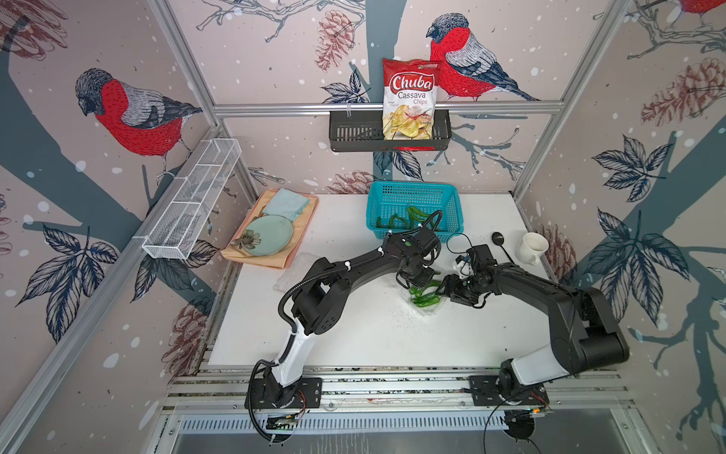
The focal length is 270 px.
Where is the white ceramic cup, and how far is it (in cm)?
(528, 253), 93.1 cm
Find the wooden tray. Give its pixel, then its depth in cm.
(272, 227), 109.0 cm
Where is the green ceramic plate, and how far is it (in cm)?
(267, 235), 107.6 cm
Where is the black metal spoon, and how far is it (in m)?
(497, 238), 1.058 m
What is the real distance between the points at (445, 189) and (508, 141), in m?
0.299
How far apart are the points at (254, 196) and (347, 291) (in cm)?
90.2
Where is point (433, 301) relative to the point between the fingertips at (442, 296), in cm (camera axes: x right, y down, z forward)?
-3.4, 1.2, -1.8
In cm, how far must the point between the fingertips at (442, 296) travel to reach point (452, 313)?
6.0
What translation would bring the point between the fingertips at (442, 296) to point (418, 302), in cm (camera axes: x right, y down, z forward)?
-8.0, 1.6, -0.9
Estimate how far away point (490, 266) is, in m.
0.698
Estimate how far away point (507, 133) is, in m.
1.046
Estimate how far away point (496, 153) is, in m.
1.111
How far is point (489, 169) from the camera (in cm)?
118.0
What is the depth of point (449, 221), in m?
1.086
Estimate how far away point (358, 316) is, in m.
0.885
